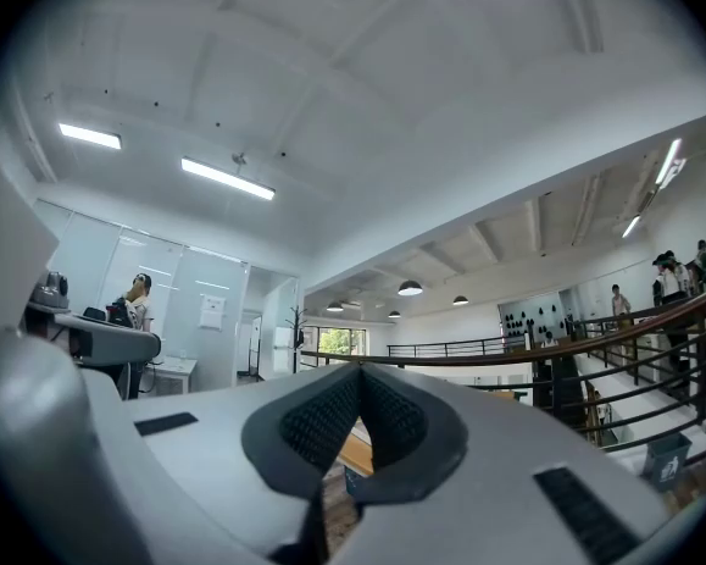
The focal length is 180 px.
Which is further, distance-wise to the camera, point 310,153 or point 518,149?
point 310,153

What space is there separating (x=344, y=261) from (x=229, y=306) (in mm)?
2010

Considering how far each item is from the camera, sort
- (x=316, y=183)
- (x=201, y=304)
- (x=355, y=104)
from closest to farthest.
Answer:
1. (x=355, y=104)
2. (x=201, y=304)
3. (x=316, y=183)

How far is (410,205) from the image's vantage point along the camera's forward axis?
199.1 centimetres

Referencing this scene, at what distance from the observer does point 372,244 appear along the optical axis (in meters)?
2.393

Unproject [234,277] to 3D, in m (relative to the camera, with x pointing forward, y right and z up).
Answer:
(2.884, -2.016, 0.069)

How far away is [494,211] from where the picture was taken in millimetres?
1342

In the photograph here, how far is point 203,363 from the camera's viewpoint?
2.266m

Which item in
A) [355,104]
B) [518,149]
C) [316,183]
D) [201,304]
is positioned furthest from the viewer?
[316,183]

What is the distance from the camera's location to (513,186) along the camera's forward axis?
1.094m

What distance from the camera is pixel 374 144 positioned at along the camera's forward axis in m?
2.443

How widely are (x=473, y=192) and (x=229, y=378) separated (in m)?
3.962

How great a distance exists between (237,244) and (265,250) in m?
0.527

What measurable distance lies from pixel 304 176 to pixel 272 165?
22.80 inches

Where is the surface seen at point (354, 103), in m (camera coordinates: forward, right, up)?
(1.866, -0.022, 2.393)

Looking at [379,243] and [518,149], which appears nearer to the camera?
[518,149]

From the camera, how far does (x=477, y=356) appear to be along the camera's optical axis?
121.9 centimetres

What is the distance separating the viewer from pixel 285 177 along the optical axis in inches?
114.53

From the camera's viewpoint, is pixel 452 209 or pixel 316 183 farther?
pixel 316 183

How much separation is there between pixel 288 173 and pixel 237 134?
1.061 m

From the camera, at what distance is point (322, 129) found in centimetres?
223.2

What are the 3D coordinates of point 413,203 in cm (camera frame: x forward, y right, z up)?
(195.5, 69.7, 91.6)

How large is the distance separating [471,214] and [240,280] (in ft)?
11.184
